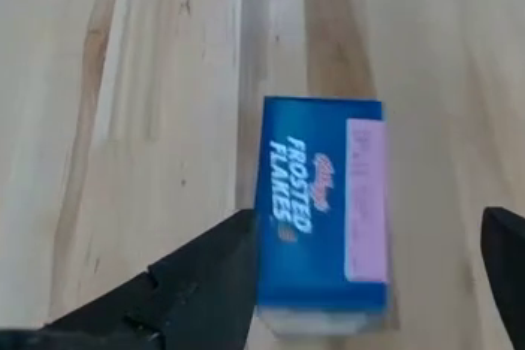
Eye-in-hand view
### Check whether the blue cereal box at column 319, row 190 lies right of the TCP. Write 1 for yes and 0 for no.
0

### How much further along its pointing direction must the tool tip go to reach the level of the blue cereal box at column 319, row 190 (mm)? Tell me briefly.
About 45 mm along the axis.

